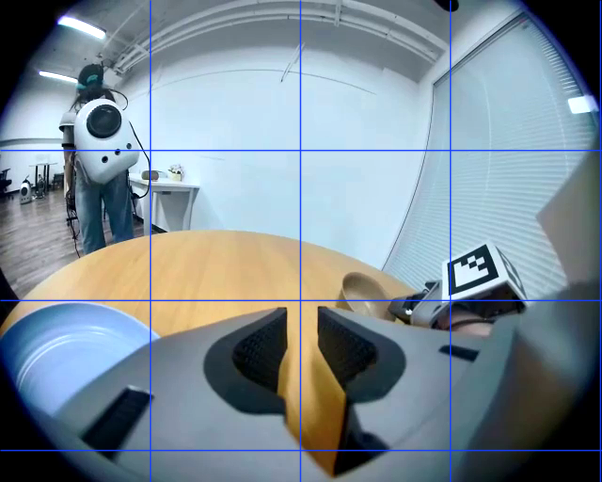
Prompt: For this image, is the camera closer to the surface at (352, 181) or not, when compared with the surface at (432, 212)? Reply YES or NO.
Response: NO

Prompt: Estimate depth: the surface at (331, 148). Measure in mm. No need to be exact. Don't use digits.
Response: one thousand forty-eight millimetres

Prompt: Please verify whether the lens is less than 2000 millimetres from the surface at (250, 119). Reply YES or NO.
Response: YES

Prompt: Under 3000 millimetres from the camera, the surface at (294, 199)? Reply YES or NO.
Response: YES

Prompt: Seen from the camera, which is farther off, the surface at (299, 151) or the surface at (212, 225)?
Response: the surface at (212, 225)

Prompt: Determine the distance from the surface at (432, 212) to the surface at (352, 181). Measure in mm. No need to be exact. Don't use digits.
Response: six hundred fifty-three millimetres

